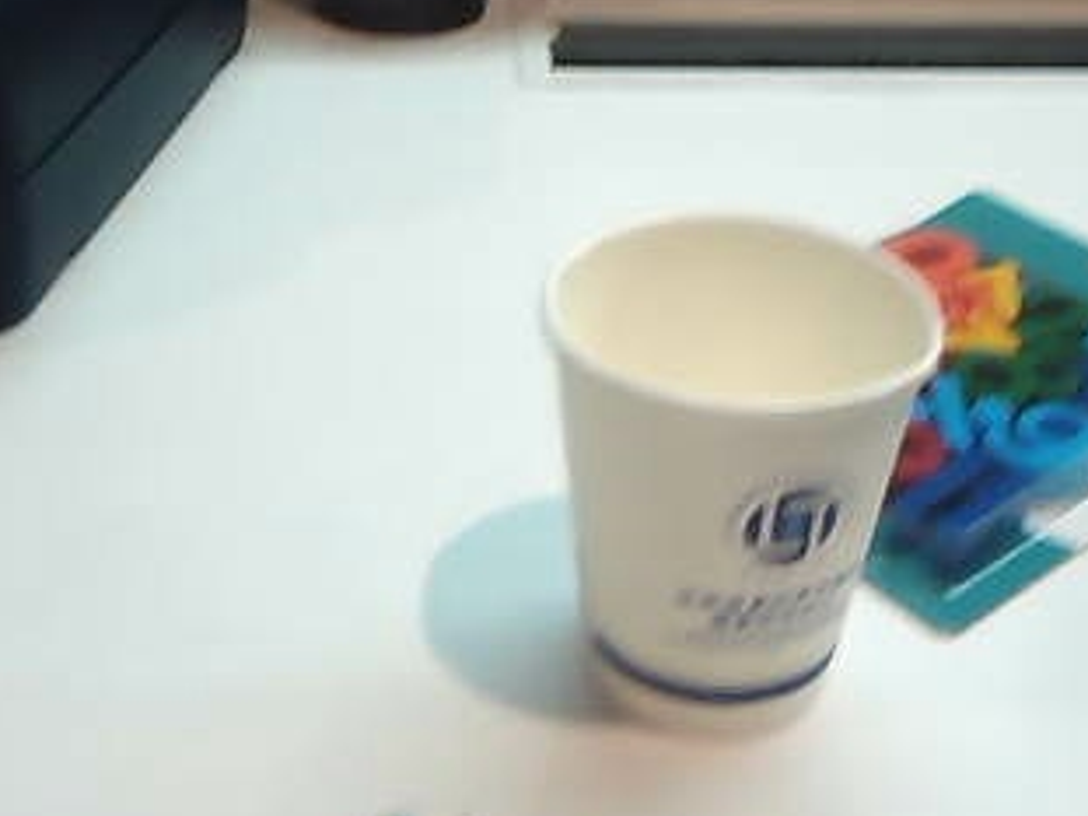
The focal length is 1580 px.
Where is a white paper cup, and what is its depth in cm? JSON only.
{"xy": [739, 467], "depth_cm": 27.6}
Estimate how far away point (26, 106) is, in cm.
42.6
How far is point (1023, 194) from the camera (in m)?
0.54
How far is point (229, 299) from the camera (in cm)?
46.1
